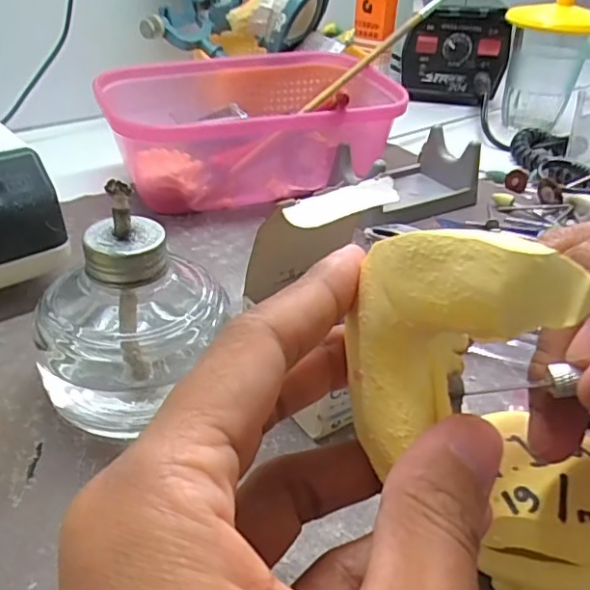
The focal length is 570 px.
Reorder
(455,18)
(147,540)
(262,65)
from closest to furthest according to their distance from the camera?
(147,540), (262,65), (455,18)

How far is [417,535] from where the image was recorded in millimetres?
98

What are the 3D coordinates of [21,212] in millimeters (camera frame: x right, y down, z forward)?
(-122, -37, 249)

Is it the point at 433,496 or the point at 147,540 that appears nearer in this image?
the point at 147,540

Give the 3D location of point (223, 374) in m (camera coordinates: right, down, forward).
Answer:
(-0.013, 0.015, 0.105)

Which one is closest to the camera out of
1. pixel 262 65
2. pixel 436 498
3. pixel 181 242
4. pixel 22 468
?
pixel 436 498

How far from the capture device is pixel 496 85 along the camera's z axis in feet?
1.909

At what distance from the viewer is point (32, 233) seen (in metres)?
0.256

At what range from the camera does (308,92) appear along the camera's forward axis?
45.6 centimetres

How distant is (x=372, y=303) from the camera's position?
127mm

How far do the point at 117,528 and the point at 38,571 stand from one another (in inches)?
4.23

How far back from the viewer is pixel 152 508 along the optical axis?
0.083m

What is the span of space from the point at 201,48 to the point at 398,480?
0.453 meters

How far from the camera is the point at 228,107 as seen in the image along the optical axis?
0.421 metres

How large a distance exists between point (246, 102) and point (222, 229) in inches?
5.65

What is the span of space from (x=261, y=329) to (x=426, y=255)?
35 mm

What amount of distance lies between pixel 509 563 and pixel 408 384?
0.072 m

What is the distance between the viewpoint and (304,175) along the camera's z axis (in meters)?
0.393

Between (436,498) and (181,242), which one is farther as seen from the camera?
(181,242)

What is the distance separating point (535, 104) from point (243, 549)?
21.39 inches

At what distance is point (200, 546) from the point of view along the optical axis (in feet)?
0.268

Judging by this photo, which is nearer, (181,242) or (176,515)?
(176,515)

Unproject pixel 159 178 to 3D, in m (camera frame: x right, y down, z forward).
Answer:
(-0.081, -0.070, 0.340)
